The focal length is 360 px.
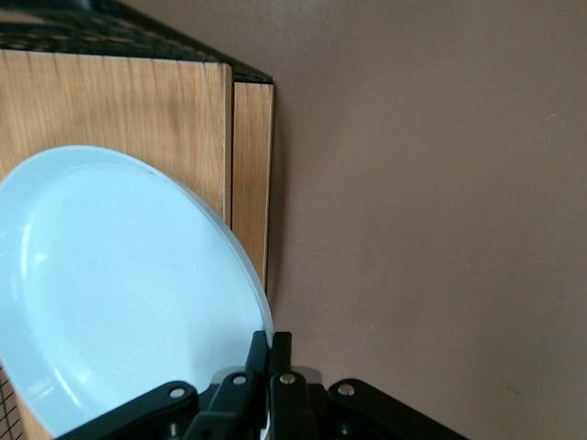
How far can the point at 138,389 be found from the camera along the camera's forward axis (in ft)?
0.67

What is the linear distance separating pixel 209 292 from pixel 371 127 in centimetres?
22.2

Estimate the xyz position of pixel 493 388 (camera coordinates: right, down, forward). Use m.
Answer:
(0.224, 0.189, 0.398)

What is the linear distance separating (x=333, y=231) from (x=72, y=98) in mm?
245

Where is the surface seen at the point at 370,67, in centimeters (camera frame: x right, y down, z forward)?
(6.4, -13.3, 30.5)

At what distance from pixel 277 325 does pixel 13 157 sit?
0.29m

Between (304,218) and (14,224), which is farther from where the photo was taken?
(304,218)

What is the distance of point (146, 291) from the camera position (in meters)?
0.18

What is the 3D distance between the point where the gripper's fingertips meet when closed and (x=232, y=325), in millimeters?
22

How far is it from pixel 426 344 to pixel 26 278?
36.5cm

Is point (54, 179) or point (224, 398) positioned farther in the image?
point (54, 179)

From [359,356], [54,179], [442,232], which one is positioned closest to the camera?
[54,179]

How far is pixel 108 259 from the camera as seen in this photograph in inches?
7.31

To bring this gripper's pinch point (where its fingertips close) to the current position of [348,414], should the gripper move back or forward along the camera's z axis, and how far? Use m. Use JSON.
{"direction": "back", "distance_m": 0.062}

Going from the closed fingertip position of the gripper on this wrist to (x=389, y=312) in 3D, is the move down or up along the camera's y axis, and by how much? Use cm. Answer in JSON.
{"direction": "down", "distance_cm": 3.7}

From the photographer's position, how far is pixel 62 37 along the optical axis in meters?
0.13

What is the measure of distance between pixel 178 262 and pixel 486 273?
1.020ft

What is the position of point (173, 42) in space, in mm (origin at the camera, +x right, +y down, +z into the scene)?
(-43, -63, 124)

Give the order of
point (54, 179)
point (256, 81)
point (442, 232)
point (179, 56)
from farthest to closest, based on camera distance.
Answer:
point (442, 232) → point (256, 81) → point (54, 179) → point (179, 56)

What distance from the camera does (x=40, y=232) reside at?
0.19 metres

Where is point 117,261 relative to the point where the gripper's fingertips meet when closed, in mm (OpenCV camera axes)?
(-82, -39, 21)

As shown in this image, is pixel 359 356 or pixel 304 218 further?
pixel 359 356

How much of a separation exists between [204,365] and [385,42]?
0.28 metres

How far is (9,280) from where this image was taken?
200 mm

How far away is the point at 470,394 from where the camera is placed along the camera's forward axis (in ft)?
1.32

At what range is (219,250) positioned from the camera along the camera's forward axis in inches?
6.38

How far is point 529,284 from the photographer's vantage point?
35.4cm
